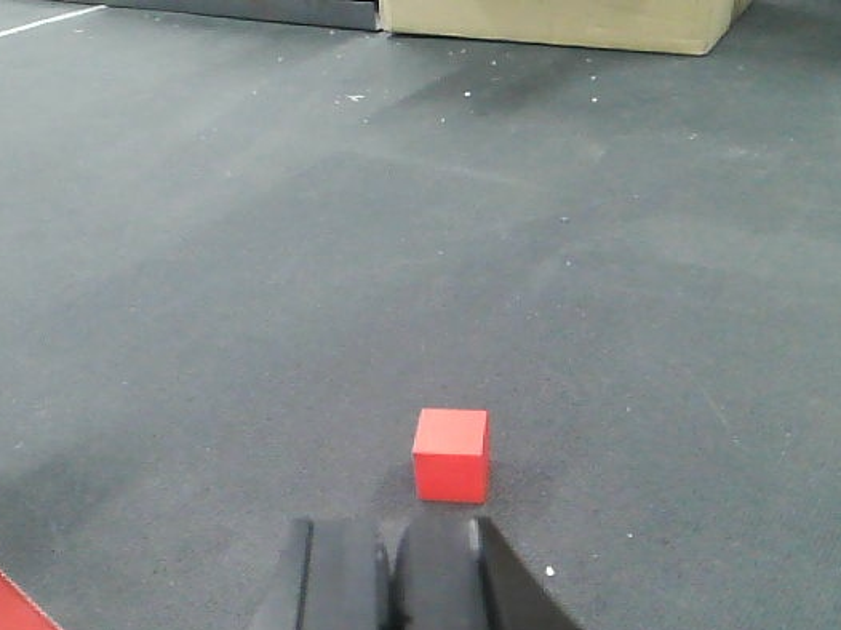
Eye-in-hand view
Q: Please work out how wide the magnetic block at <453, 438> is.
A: 3.7 centimeters
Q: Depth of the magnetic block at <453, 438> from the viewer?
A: 39.7 centimeters
